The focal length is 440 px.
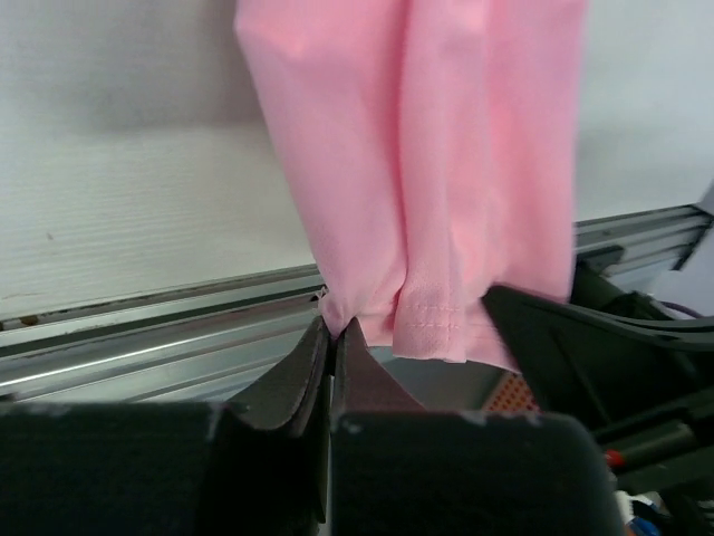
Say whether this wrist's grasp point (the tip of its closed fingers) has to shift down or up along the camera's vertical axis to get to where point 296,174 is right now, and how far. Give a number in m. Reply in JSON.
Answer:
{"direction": "up", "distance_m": 0.052}

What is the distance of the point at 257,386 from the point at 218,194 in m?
0.17

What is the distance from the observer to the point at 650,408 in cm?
19.2

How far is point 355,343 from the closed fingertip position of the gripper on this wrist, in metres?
0.04

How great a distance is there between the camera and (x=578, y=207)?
1.371ft

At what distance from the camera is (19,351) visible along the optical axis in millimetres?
231

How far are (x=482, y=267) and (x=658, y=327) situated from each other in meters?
0.09

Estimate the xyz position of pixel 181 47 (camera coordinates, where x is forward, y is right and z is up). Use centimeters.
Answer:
(18.4, -7.3, 9.5)

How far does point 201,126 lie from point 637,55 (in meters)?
0.33

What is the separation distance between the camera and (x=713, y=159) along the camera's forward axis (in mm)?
501

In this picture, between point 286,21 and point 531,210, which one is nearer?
point 286,21

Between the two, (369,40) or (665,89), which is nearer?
(369,40)

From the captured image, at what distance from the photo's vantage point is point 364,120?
169 millimetres

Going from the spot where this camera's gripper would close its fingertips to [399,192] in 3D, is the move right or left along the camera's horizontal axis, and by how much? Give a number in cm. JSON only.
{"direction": "right", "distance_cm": 2.3}

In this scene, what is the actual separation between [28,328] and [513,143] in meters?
0.26

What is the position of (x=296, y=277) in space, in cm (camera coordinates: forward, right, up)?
(29.9, -4.0, -0.3)

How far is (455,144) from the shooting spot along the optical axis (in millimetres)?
183

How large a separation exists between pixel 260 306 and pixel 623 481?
224 mm

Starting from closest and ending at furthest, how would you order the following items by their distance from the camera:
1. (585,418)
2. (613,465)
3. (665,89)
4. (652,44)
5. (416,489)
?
(416,489) < (613,465) < (585,418) < (652,44) < (665,89)

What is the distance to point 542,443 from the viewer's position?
1.23 inches

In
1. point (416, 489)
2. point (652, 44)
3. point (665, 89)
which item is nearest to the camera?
point (416, 489)

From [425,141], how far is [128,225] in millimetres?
151

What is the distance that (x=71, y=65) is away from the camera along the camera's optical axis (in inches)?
6.69

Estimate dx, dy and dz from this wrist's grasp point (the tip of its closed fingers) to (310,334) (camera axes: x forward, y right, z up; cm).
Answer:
(-2.8, -0.7, 0.0)

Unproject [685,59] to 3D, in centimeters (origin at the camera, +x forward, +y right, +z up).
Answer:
(36.1, 27.5, 17.7)

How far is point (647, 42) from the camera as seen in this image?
32.6cm

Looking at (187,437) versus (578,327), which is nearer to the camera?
(187,437)
